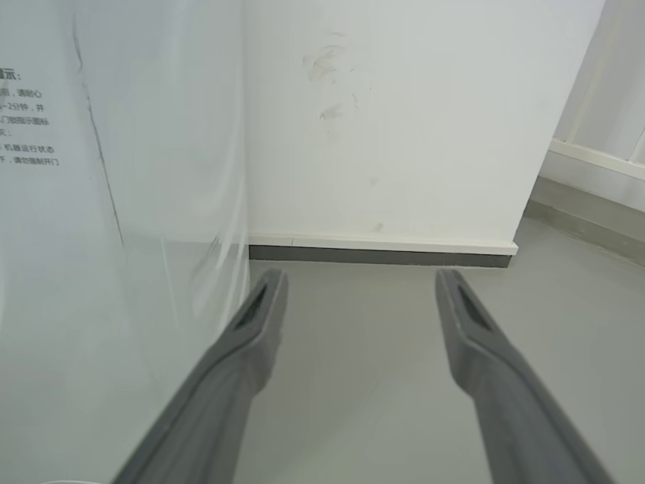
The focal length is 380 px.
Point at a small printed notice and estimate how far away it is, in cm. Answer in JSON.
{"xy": [11, 105], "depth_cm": 17.4}
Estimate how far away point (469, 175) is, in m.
0.889
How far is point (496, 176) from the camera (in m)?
0.896
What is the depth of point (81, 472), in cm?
36.3
